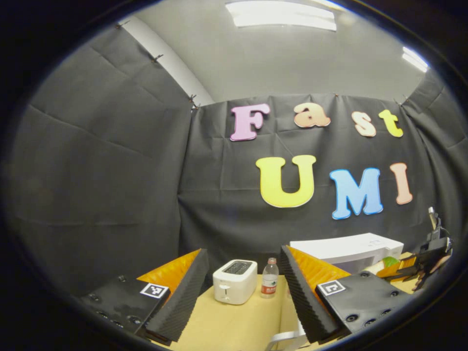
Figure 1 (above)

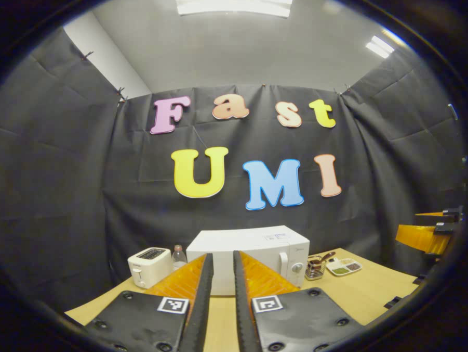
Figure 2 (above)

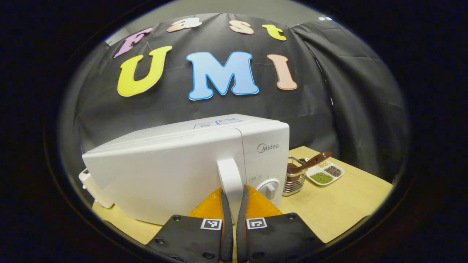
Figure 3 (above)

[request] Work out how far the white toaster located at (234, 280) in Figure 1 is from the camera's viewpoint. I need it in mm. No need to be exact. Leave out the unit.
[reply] 440
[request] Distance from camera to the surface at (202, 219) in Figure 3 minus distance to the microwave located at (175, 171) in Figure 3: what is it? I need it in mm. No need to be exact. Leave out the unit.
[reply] -66
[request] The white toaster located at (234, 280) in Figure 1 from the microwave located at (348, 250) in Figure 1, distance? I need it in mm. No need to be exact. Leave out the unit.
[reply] 430
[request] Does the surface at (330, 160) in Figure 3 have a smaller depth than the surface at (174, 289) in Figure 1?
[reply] No.
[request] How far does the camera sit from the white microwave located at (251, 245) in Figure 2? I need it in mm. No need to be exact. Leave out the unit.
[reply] 536
